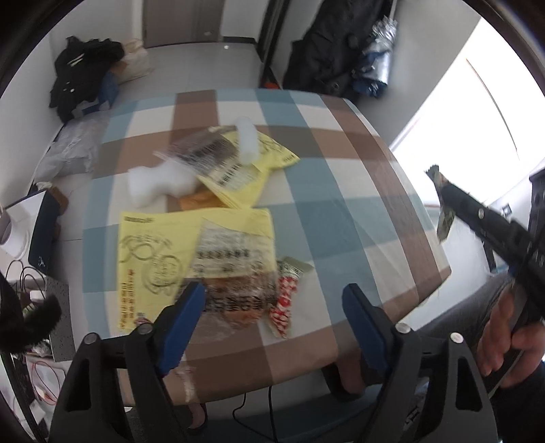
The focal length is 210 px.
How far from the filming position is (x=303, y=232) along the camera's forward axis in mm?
203

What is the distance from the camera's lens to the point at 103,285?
0.134 meters

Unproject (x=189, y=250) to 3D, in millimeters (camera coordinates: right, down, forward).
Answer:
(-62, 14, 151)

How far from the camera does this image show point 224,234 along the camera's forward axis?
0.508ft

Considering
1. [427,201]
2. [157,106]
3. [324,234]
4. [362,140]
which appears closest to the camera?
[324,234]

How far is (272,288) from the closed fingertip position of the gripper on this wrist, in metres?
0.029

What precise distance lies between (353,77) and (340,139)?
243mm

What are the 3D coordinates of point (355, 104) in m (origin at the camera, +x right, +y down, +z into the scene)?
(0.225, -0.342, 0.455)

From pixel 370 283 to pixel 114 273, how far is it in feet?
0.807

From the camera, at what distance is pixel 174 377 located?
12.2cm

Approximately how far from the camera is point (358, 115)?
33.5cm

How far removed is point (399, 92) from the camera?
0.319 metres

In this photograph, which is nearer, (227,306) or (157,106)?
(227,306)

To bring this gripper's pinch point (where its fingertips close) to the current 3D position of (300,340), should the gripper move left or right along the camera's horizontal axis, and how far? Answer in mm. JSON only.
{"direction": "right", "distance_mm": 25}

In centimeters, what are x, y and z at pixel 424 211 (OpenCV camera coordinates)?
(23.8, -3.3, 26.3)

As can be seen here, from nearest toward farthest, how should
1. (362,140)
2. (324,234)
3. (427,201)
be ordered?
(324,234) → (362,140) → (427,201)

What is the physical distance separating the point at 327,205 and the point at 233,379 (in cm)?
19.5

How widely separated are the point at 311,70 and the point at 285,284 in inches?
19.07

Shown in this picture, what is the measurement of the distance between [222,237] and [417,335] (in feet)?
0.452

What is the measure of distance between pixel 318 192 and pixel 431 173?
0.127 m

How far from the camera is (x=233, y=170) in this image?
0.610ft

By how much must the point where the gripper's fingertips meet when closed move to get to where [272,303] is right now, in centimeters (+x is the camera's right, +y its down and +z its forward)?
(0.1, 2.0, 2.5)

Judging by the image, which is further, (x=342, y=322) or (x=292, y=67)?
(x=292, y=67)

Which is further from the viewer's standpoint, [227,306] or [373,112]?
[373,112]

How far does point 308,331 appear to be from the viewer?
164 millimetres

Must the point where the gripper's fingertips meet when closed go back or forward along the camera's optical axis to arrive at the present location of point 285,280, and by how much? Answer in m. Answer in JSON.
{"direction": "forward", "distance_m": 0.028}

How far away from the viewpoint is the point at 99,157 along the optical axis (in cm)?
18.1
